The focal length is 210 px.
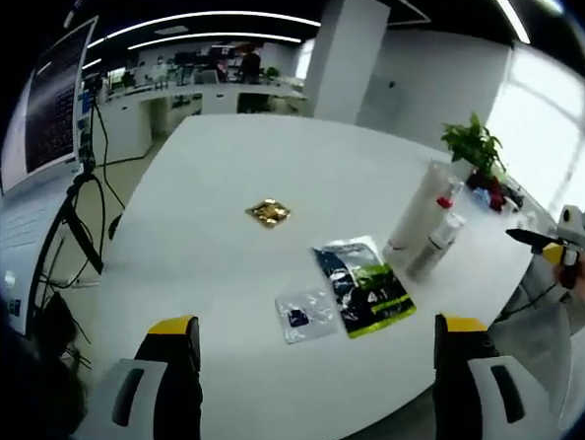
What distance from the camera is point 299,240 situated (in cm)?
33.3

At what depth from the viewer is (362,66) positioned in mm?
2164

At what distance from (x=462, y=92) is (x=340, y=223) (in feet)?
8.939

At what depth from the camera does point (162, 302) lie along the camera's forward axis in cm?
21.1

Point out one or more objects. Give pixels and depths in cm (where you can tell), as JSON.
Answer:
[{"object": "white worktop", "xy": [231, 183], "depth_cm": 43.1}, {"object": "small clear sachet", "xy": [305, 315]}, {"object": "potted plant", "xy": [475, 146], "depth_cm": 70.1}]

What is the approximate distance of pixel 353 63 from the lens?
212.2 cm

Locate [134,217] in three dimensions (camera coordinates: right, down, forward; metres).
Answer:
(-0.298, -0.009, 0.308)

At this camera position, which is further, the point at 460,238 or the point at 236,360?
the point at 460,238

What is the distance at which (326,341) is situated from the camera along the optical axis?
0.688ft

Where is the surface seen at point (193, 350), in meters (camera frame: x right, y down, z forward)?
(-0.047, 0.059, 0.074)

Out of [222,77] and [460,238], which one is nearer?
[460,238]

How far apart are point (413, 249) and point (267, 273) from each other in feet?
0.799

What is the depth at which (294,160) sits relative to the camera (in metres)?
0.570

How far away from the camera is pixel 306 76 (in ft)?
8.348

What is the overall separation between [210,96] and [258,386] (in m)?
2.378

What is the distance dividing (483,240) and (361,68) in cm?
278.0

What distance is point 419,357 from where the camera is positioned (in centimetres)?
19.2

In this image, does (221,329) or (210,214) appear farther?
(210,214)
